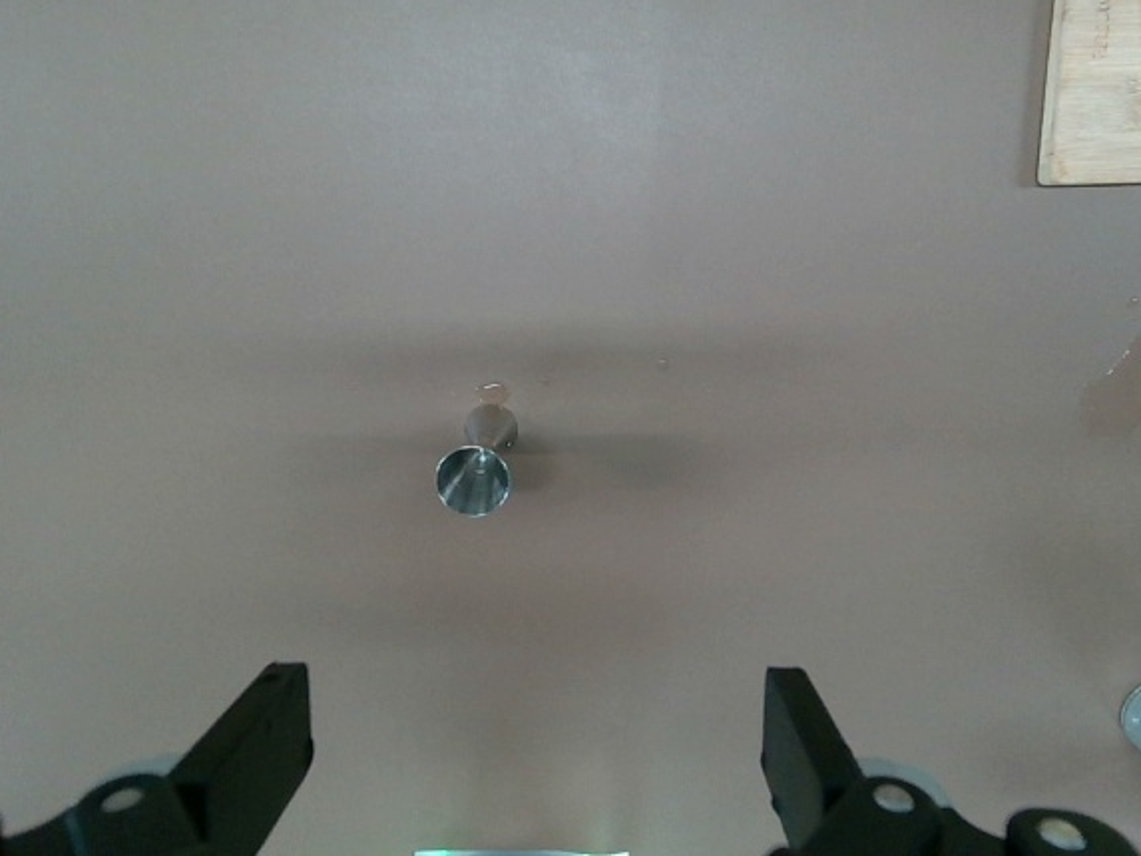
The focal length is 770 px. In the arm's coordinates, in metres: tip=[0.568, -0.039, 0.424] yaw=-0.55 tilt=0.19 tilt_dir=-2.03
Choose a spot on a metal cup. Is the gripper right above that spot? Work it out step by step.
Metal cup: pixel (474, 470)
Where the gripper would land: (565, 313)
Error right in the picture ≈ -0.059 m
Error up in the picture ≈ -0.081 m
Picture right, in the arm's axes = (cos(yaw), sin(yaw)) = (cos(-0.55), sin(-0.55)) = (0.853, -0.523)
Picture up, in the arm's axes = (-sin(yaw), cos(yaw)) = (0.523, 0.853)
Move = error right * picture right + error up * picture up = -0.059 * (0.853, -0.523) + (-0.081) * (0.523, 0.853) = (-0.093, -0.038) m
Goal = tip + move = (0.568, -0.039) + (-0.093, -0.038) = (0.475, -0.077) m
Length of the move = sqrt((-0.093)^2 + (-0.038)^2) = 0.100 m
Lined up (within 0.02 m)? 0.100 >= 0.02, so no
